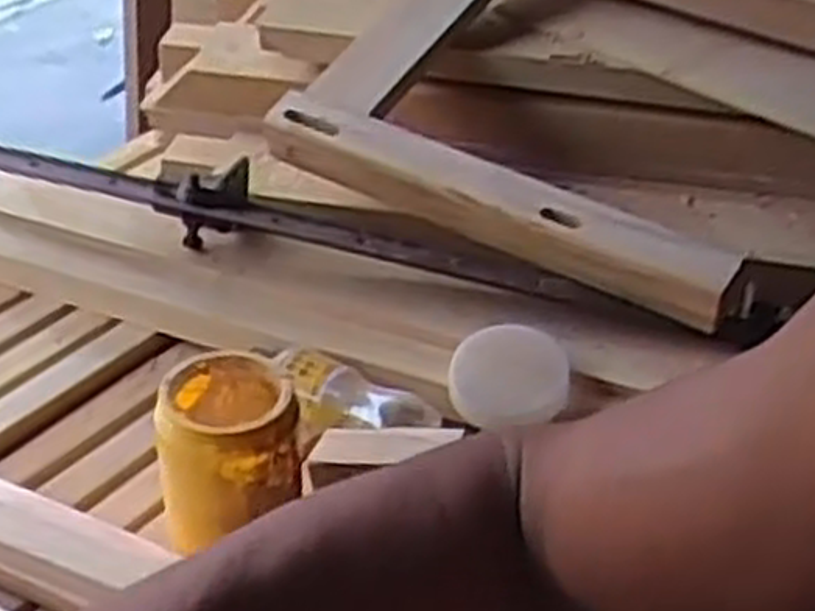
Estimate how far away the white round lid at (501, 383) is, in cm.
94.3
